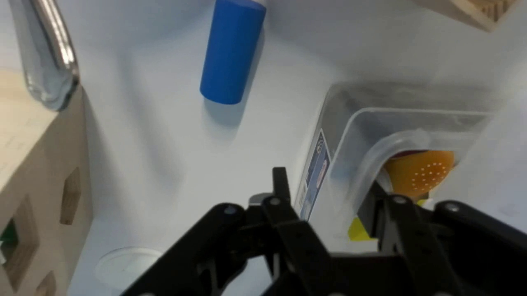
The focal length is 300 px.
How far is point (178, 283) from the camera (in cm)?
8.3
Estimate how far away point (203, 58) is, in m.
0.212
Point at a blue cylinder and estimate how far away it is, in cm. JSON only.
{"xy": [239, 17], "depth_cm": 17.4}
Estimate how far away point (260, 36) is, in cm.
20.8
